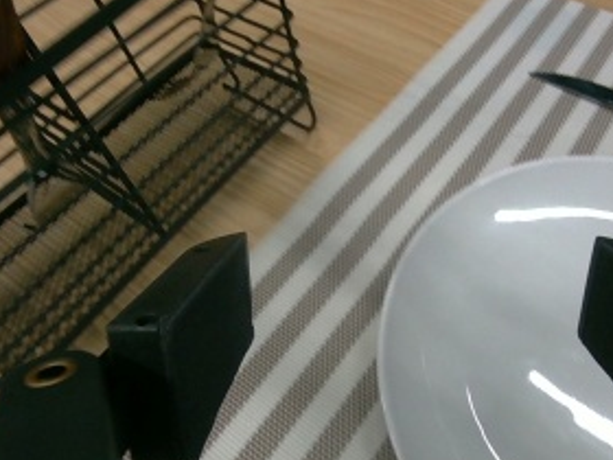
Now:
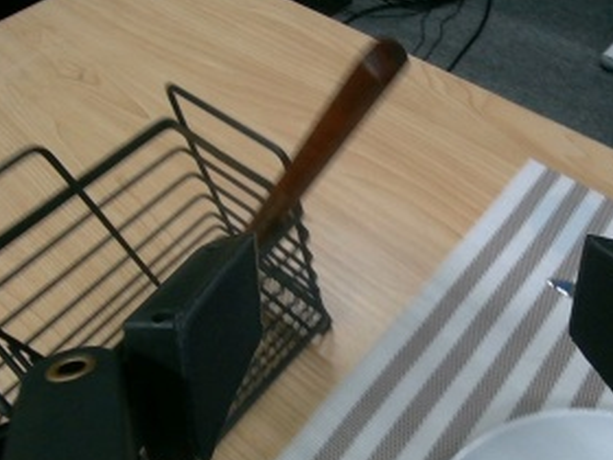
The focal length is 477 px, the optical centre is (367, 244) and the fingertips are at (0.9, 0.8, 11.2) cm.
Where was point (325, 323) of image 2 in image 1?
[308, 116]
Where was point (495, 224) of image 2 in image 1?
[475, 34]
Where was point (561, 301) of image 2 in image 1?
[545, 89]
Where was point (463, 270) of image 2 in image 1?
[445, 72]
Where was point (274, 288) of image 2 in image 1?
[248, 79]
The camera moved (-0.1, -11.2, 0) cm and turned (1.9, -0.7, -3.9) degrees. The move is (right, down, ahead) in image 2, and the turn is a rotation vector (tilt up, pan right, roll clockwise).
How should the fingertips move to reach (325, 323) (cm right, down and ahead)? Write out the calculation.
In image 1: (308, 116)
Lens distortion: small
Corrected for the turn = (308, 116) rotated by (-1.9, 0.7, 3.9) degrees = (323, 129)
Shift in y = 129 - 323 = -194 px
Pixels from centre = 129 - 244 = -115 px
Depth = (focal length * move down - pixels from centre * move ahead) / shift = (477 * (-11.2) - (-115) * 0) / (-194) = (-5342.4 - 0) / (-194) = -5342.4 / (-194) = 27.5 cm
Right of the camera = (x - centre x) * depth / focal length = (325 - 367) * 27.5 / 477 = -2.4 cm
Down from the camera = (y - centre y) * depth / focal length = (323 - 244) * 27.5 / 477 = 4.6 cm
From the fingertips = (right, down, depth) - fingertips = (-2.4, 4.6, 27.5) - (0.9, 0.8, 11.2) = (-3.3, 3.8, 16.3) cm
If I closed now, would that point be between the fingertips? no
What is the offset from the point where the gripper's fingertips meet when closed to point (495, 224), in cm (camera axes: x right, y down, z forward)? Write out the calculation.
In image 1: (475, 34)
Lens distortion: small
Corrected for the turn = (475, 34) rotated by (-1.9, 0.7, 3.9) degrees = (493, 60)
Shift in y = 60 - 224 = -164 px
Pixels from centre = 60 - 244 = -184 px
Depth = (focal length * move down - pixels from centre * move ahead) / shift = (477 * (-11.2) - (-184) * 0) / (-164) = (-5342.4 - 0) / (-164) = -5342.4 / (-164) = 32.6 cm
Right of the camera = (x - centre x) * depth / focal length = (495 - 367) * 32.6 / 477 = 8.7 cm
Down from the camera = (y - centre y) * depth / focal length = (224 - 244) * 32.6 / 477 = -1.4 cm
From the fingertips = (right, down, depth) - fingertips = (8.7, -1.4, 32.6) - (0.9, 0.8, 11.2) = (7.8, -2.2, 21.4) cm
If I closed now, would that point be between the fingertips? no
